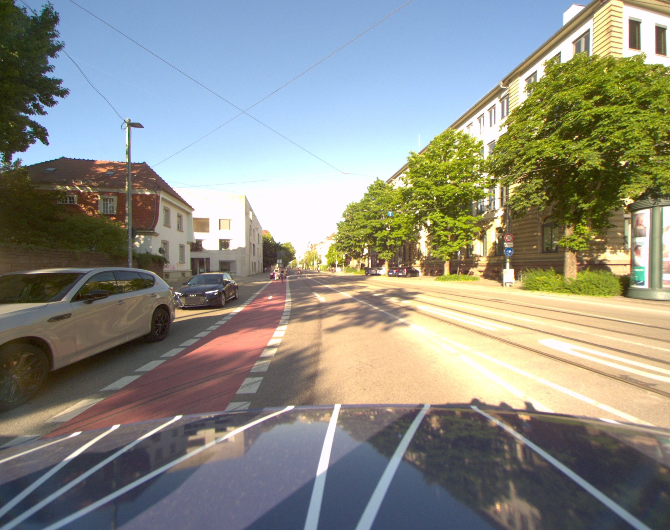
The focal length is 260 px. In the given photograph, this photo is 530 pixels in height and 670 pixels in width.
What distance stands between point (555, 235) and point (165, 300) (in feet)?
104

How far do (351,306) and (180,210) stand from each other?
2451 centimetres

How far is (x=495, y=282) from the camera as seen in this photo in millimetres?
23554

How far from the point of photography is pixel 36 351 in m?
3.36

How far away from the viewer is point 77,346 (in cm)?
393

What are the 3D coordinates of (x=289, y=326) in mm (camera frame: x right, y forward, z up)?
(-1336, 7783, -1803)

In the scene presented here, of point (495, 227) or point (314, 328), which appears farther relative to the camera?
point (495, 227)

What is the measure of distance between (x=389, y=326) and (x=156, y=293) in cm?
585

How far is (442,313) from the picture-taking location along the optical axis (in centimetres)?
907

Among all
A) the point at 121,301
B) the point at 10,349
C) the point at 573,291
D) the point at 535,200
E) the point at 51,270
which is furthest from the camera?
the point at 535,200

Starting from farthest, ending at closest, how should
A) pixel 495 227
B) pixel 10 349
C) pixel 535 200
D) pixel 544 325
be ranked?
pixel 495 227
pixel 535 200
pixel 544 325
pixel 10 349

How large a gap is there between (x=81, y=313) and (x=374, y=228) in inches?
1477

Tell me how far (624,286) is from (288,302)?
54.2 ft

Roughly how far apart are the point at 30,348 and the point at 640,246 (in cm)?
1926

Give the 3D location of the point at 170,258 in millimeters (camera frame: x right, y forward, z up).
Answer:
(-15300, 24845, 611)

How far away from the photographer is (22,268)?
10083mm

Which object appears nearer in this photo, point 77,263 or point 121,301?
point 121,301

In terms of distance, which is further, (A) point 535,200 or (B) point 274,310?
(A) point 535,200

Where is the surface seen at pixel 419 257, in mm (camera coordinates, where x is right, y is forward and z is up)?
(14212, 44058, 1134)

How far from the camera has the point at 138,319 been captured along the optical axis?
17.3 ft

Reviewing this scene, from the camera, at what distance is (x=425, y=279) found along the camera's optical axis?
3179 centimetres

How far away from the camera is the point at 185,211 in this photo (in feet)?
92.5

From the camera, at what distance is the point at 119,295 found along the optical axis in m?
5.03
